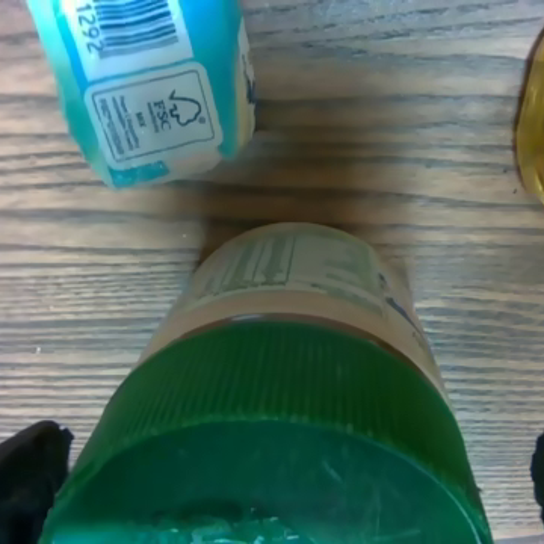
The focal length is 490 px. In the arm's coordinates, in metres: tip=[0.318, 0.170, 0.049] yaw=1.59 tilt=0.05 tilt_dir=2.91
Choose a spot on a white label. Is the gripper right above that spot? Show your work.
White label: pixel (153, 111)
Spot straight below the gripper: (312, 317)
Error right in the picture ≈ -0.025 m
Error up in the picture ≈ 0.061 m
Picture right, in the arm's axes = (cos(yaw), sin(yaw)) = (cos(1.59), sin(1.59)) = (-0.019, 1.000)
Picture up, in the arm's axes = (-sin(yaw), cos(yaw)) = (-1.000, -0.019)
Move = error right · picture right + error up · picture up = -0.025 · (-0.019, 1.000) + 0.061 · (-1.000, -0.019) = (-0.061, -0.026) m
Goal = tip + move = (0.318, 0.170) + (-0.061, -0.026) = (0.257, 0.144) m
Length of the move = √((-0.061)² + (-0.026)²) = 0.066 m
Lined up (within 0.02 m)? 0.066 ≥ 0.02, so no
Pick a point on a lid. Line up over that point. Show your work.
Lid: pixel (277, 437)
Spot straight below the gripper: (312, 317)
Error right in the picture ≈ -0.005 m
Error up in the picture ≈ 0.025 m (as if seen from straight overhead; perspective puts the point's pixel below the landing spot)
Picture right, in the arm's axes = (cos(yaw), sin(yaw)) = (cos(1.59), sin(1.59)) = (-0.019, 1.000)
Picture up, in the arm's axes = (-sin(yaw), cos(yaw)) = (-1.000, -0.019)
Move = error right · picture right + error up · picture up = -0.005 · (-0.019, 1.000) + 0.025 · (-1.000, -0.019) = (-0.025, -0.005) m
Goal = tip + move = (0.318, 0.170) + (-0.025, -0.005) = (0.293, 0.165) m
Length of the move = √((-0.025)² + (-0.005)²) = 0.025 m
Already lined up (within 0.02 m)? 0.025 ≥ 0.02, so no
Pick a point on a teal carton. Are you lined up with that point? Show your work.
Teal carton: pixel (145, 55)
Spot straight below the gripper: (312, 317)
Error right in the picture ≈ -0.026 m
Error up in the picture ≈ 0.070 m
Picture right, in the arm's axes = (cos(yaw), sin(yaw)) = (cos(1.59), sin(1.59)) = (-0.019, 1.000)
Picture up, in the arm's axes = (-sin(yaw), cos(yaw)) = (-1.000, -0.019)
Move = error right · picture right + error up · picture up = -0.026 · (-0.019, 1.000) + 0.070 · (-1.000, -0.019) = (-0.070, -0.027) m
Goal = tip + move = (0.318, 0.170) + (-0.070, -0.027) = (0.248, 0.143) m
Length of the move = √((-0.070)² + (-0.027)²) = 0.075 m
Lined up (within 0.02 m)? 0.075 ≥ 0.02, so no
